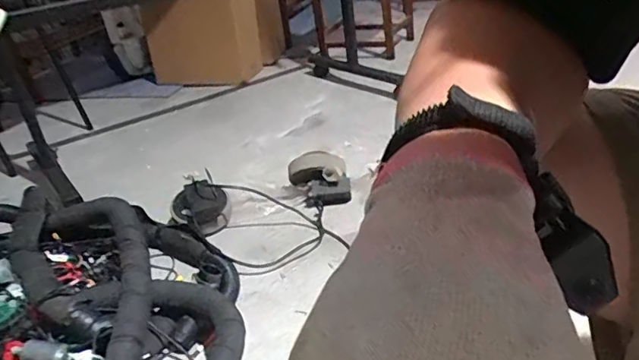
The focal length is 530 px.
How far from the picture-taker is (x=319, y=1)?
2.798 metres

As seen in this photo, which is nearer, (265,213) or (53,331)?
(53,331)

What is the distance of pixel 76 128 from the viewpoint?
1888 millimetres

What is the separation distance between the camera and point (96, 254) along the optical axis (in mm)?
1183

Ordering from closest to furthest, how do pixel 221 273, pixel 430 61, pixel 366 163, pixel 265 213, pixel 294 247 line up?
pixel 430 61 < pixel 221 273 < pixel 294 247 < pixel 265 213 < pixel 366 163

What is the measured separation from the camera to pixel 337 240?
3.863 feet

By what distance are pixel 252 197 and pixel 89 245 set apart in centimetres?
40.6

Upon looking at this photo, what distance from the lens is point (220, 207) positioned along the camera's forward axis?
1.295 metres

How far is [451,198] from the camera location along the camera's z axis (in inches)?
7.42

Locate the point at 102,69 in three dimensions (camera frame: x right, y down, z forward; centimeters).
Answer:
(-84.2, -42.9, 206.4)

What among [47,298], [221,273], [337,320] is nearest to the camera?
[337,320]

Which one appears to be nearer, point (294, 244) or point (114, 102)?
point (294, 244)

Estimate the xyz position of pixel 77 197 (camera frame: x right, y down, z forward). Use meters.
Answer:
(-0.609, 0.043, 1.334)

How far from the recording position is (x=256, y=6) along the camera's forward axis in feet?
9.208

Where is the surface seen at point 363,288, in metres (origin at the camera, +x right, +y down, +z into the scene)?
(0.015, 0.037, 0.183)

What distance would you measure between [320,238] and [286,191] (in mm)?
231

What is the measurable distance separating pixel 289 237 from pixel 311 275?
0.154m

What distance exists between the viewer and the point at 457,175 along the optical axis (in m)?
0.195

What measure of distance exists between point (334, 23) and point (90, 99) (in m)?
1.226

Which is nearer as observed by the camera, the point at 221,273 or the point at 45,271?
the point at 45,271

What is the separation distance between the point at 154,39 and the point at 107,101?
305mm

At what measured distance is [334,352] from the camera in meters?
0.174

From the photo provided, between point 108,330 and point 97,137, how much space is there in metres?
1.171
